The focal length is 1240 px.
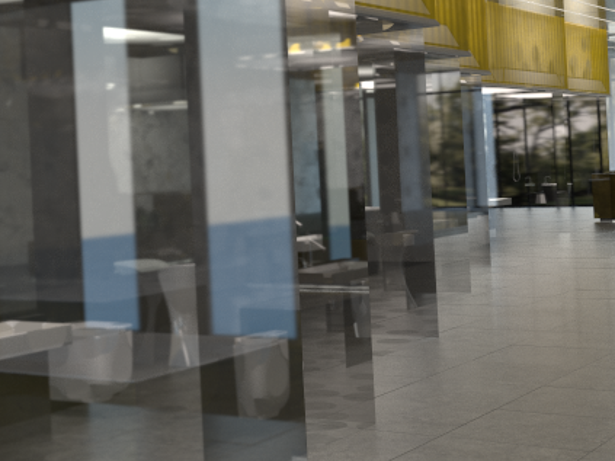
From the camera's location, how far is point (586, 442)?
993 centimetres

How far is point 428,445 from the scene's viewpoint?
9.92 metres

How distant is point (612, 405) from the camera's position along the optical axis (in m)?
11.4

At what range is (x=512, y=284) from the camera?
21902 mm

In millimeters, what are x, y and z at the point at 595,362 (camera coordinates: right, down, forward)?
(2970, 1364, 13605)

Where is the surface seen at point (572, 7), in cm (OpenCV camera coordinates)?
(671, -573, 3241)

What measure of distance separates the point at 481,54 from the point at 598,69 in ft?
46.0

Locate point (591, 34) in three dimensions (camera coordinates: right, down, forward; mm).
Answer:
(8350, -5883, 37768)

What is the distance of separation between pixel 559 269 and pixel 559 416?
1372 cm

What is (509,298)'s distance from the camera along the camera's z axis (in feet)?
64.8

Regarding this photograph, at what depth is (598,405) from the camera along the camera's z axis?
1137 cm

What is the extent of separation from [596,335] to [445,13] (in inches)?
253

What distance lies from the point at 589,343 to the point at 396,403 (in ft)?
13.5

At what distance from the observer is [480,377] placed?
42.3 ft

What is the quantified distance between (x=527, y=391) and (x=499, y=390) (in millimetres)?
258

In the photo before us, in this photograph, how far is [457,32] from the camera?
2022 centimetres

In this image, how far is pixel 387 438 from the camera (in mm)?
10202
